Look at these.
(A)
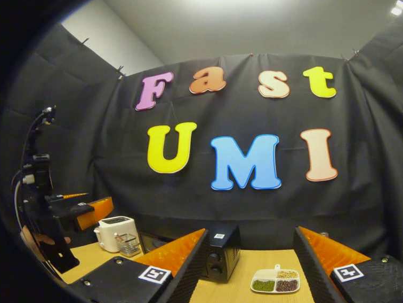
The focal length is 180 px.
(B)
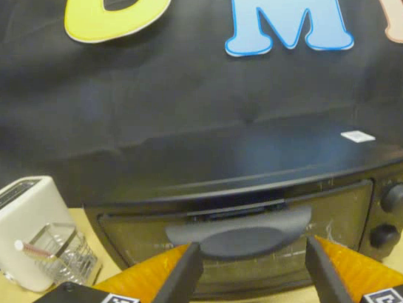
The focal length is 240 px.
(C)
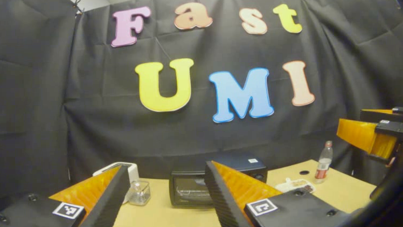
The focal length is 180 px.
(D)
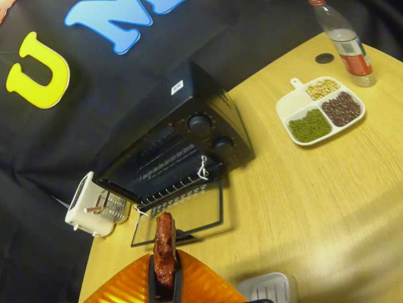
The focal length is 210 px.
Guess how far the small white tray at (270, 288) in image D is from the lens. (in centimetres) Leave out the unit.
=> 19.7
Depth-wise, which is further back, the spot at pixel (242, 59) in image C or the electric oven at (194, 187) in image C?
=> spot at pixel (242, 59) in image C
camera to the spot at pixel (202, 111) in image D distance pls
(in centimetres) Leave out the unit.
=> 31.0
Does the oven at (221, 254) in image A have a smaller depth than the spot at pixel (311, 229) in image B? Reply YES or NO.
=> NO
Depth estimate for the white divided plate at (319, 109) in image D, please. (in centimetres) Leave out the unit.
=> 32.8
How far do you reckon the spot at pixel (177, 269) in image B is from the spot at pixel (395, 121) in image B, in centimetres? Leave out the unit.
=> 74.1
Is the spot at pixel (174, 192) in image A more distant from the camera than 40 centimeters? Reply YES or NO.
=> YES
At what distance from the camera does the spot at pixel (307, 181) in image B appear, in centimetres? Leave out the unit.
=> 19.0
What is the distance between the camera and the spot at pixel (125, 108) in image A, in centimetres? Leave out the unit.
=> 122.3
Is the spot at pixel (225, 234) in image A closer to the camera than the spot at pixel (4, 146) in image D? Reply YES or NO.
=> YES
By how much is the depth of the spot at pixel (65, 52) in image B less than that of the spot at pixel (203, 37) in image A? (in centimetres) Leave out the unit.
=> 148.9
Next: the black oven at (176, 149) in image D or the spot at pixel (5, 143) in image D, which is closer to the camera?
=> black oven at (176, 149) in image D
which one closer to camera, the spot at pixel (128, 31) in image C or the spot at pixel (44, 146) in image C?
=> spot at pixel (44, 146) in image C
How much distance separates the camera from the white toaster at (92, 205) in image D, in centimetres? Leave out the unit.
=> 56.1
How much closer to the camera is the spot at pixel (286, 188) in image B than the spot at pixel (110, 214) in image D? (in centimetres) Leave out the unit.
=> 37.2
